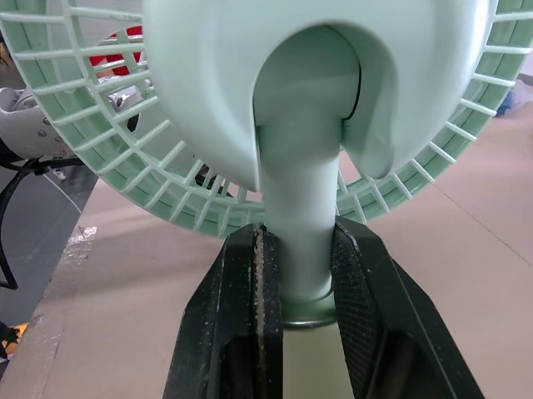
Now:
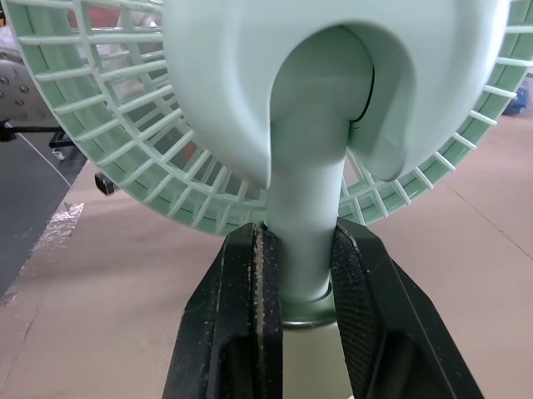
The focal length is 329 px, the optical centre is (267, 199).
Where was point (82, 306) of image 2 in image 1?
[104, 323]
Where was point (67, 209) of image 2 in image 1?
[82, 233]
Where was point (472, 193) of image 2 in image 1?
[462, 195]
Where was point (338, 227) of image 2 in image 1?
on the gripper
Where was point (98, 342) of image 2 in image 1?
[122, 355]
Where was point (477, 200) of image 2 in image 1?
[467, 202]
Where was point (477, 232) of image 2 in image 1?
[468, 232]
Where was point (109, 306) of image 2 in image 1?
[129, 322]
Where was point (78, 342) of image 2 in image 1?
[104, 356]
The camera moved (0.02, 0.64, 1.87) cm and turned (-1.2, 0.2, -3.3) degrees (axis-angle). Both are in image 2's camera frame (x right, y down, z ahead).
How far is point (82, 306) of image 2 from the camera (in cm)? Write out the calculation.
Same point in image 1: (104, 323)
Lens distortion: small
With the camera's turn undone = (104, 323) rotated by (1.2, -0.2, 3.3) degrees = (97, 306)
Parallax in x = 97 - 82 = 15 px
Pixels from centre = 97 - 267 = -170 px
Depth = (focal length * move right - pixels from centre * move ahead) / parallax = (329 * 0.02 - (-170) * 1.87) / 15 = (6.58 - (-317.9)) / 15 = 324.48 / 15 = 21.6 cm
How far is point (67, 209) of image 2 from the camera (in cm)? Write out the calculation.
Same point in image 1: (82, 233)
Lens distortion: small
With the camera's turn undone = (82, 233) rotated by (1.2, -0.2, 3.3) degrees = (79, 215)
Parallax in x = 79 - 67 = 12 px
Pixels from centre = 79 - 267 = -188 px
Depth = (focal length * move right - pixels from centre * move ahead) / parallax = (329 * 0.02 - (-188) * 1.87) / 12 = (6.58 - (-351.56)) / 12 = 358.14 / 12 = 29.8 cm
